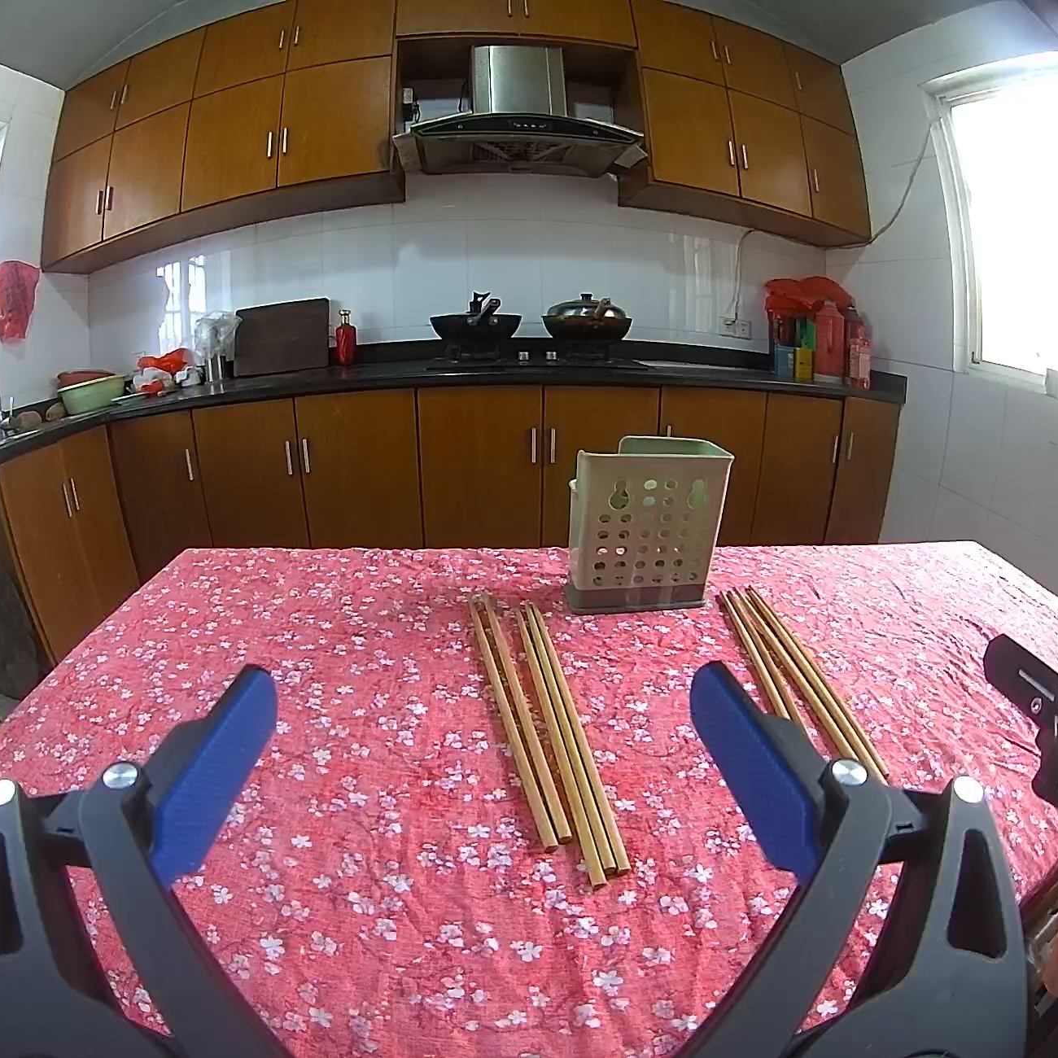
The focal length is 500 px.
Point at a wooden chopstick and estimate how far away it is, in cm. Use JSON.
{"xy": [494, 677], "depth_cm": 34.5}
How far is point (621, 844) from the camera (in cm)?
20.7
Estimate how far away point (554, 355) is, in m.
1.586
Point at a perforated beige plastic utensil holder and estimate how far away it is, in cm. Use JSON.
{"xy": [648, 504], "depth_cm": 39.4}
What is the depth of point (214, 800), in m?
0.074
